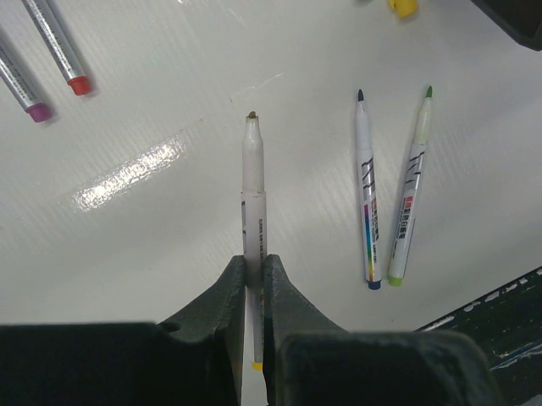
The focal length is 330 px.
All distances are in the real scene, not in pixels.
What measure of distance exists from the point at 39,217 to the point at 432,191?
0.841 feet

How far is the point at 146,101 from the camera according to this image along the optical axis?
0.629 feet

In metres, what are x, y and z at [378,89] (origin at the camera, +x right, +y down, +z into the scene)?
(0.064, -0.072, 0.203)

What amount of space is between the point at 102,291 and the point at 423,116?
0.239 m

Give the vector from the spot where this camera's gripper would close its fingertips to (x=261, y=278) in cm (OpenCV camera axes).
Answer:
(0.3, 0.3, -2.1)

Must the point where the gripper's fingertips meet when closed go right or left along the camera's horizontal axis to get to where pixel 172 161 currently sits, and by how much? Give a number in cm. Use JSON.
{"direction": "left", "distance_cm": 5.5}

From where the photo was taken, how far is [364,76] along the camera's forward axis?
0.657 feet

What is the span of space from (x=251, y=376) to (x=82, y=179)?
0.612ft

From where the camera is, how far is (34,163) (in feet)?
0.638

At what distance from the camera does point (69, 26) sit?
178 mm

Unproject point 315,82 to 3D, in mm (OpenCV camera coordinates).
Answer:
(24, -75, 198)

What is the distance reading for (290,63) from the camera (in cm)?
19.4

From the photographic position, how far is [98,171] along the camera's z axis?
20.0cm

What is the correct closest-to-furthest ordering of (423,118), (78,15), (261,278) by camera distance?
(261,278), (78,15), (423,118)

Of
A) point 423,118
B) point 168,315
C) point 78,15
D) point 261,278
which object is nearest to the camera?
point 261,278

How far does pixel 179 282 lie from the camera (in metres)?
0.224

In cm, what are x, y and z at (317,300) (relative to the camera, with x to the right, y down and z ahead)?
(3.0, 6.9, 23.9)

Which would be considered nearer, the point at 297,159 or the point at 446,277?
the point at 297,159

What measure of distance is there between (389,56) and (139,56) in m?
0.147

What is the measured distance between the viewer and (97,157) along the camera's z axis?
198 mm

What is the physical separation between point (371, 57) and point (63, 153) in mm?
194

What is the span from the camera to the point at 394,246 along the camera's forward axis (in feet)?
0.753

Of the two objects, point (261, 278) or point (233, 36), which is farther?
point (233, 36)

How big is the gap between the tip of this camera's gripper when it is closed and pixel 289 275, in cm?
8.8

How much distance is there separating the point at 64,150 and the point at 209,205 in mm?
91

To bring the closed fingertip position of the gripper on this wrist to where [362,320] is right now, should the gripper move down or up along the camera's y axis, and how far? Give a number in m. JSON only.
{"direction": "down", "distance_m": 0.062}
